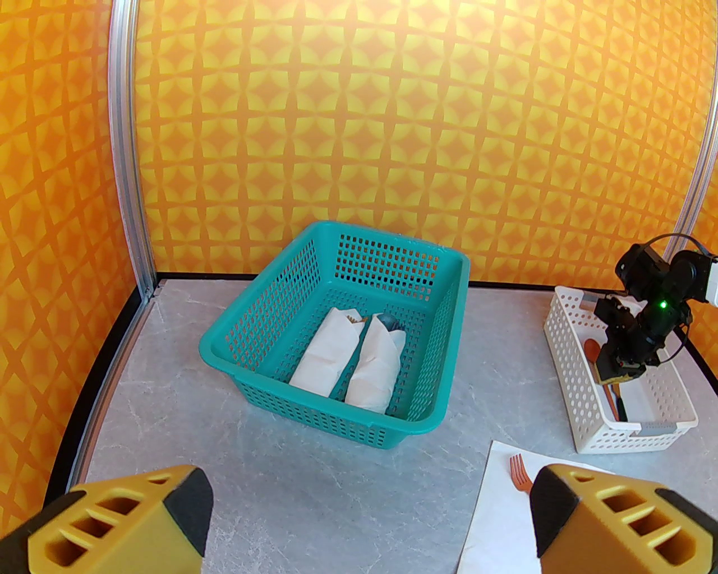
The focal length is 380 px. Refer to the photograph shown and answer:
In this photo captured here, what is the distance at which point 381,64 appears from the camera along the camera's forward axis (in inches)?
18.72

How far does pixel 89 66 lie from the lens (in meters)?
0.33

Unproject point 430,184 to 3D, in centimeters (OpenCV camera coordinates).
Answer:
(11.4, -19.3, 60.0)

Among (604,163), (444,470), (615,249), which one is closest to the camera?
(444,470)

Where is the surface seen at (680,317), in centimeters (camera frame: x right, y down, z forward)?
(42.0, 2.2, 35.3)

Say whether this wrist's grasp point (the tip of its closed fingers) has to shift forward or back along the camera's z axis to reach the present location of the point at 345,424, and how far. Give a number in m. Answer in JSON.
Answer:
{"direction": "forward", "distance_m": 0.288}

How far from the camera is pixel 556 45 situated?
0.45 m

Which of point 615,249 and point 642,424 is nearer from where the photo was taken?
point 642,424

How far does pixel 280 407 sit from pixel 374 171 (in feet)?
1.27

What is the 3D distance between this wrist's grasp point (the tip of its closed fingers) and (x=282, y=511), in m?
0.31

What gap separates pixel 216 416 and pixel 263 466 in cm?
9.1

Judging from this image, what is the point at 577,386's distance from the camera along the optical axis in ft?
1.46

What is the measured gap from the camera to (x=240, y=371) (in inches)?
13.82

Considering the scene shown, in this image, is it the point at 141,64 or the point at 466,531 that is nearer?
the point at 466,531

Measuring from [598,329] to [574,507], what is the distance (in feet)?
2.19

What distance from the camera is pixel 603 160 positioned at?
574 mm

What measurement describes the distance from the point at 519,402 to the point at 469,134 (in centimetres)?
41.9

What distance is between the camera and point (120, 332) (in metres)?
0.55

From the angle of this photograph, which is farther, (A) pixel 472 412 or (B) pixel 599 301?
(B) pixel 599 301

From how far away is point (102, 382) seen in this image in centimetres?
47.3

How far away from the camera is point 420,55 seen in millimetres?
469

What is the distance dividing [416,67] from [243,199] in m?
0.35

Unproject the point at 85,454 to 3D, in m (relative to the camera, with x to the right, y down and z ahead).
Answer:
(-0.349, 0.193, 0.339)

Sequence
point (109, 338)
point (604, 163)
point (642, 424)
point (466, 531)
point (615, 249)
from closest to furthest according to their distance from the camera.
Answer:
point (466, 531) → point (642, 424) → point (109, 338) → point (604, 163) → point (615, 249)

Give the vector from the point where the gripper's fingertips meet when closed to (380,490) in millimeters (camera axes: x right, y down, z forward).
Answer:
(25, 158, 276)

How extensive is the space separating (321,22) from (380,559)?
67.5cm

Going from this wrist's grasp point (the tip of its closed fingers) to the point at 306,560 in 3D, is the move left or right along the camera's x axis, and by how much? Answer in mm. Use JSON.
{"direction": "left", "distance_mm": 49}
